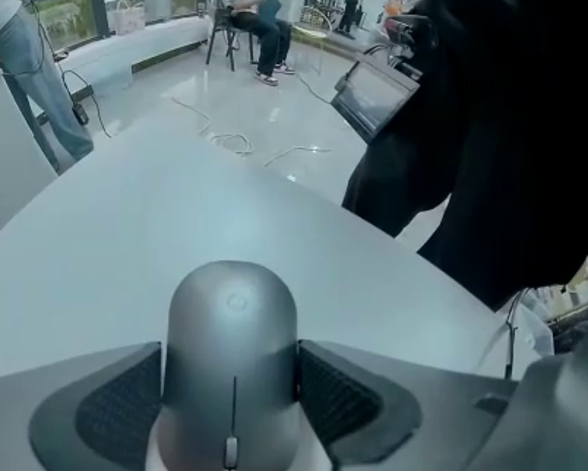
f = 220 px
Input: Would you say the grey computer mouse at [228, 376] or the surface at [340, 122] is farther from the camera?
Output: the surface at [340, 122]
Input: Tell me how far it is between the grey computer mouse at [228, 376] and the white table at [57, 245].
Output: 138 mm
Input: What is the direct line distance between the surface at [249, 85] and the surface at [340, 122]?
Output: 877 mm
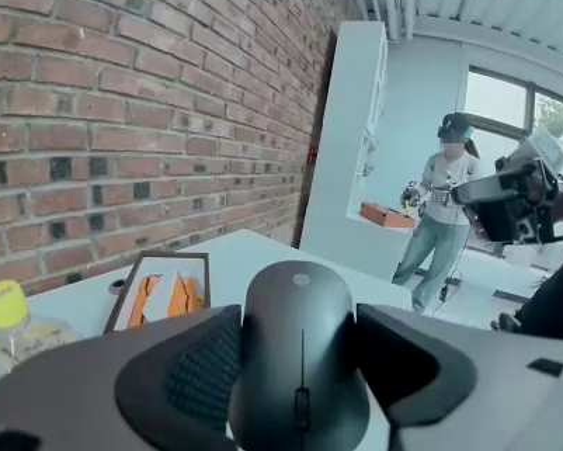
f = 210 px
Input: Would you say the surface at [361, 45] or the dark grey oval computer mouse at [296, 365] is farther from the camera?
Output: the surface at [361, 45]
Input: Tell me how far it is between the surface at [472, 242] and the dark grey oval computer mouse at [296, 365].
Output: 3103 mm
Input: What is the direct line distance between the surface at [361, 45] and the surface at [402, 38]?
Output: 1491 mm
